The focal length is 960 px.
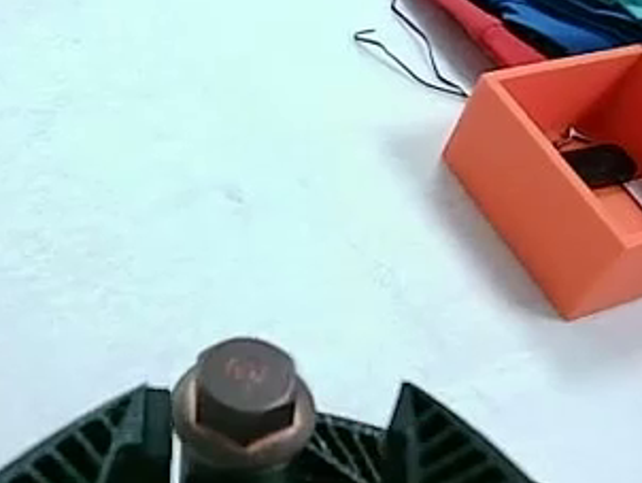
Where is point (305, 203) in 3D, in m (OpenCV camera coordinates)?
(-0.007, -0.017, 0.430)

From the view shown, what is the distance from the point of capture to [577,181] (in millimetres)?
411

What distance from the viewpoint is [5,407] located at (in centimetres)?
32.4

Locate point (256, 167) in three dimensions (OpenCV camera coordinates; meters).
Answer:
(-0.030, -0.034, 0.437)

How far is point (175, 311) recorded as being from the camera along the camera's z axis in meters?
0.37

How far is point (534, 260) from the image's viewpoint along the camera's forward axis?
436 millimetres

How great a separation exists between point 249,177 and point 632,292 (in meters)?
0.17

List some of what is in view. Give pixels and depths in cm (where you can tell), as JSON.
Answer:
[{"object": "bolt", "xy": [239, 392]}, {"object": "orange bin", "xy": [543, 224], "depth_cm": 42.8}]

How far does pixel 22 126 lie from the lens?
0.42 meters

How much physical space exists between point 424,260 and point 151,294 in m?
0.12

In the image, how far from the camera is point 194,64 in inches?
18.76

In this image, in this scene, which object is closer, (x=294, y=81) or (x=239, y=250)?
(x=239, y=250)

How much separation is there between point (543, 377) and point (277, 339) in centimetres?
11.0

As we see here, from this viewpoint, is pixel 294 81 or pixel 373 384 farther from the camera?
pixel 294 81

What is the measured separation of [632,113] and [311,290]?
0.661ft

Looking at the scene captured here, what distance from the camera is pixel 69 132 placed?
0.42 m

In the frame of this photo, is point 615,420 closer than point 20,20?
Yes

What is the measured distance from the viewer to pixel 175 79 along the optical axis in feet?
1.52
